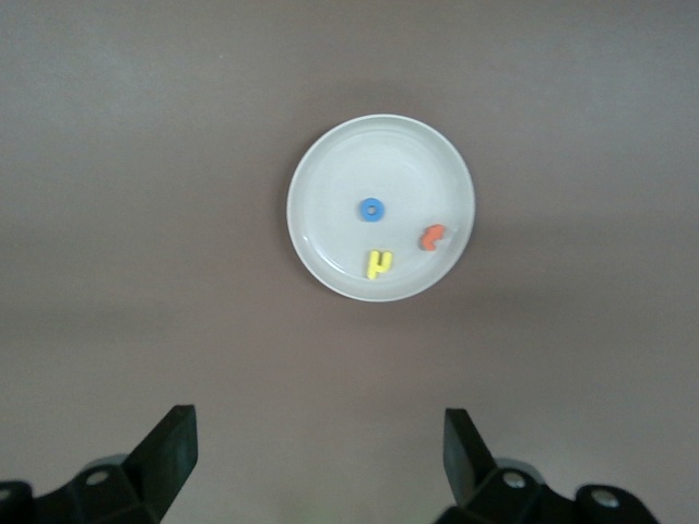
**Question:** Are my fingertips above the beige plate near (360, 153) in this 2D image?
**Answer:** No.

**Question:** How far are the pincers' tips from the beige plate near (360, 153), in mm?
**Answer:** About 330mm straight-line.

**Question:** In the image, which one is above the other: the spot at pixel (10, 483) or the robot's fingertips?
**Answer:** The robot's fingertips appear above the spot at pixel (10, 483) in the image.

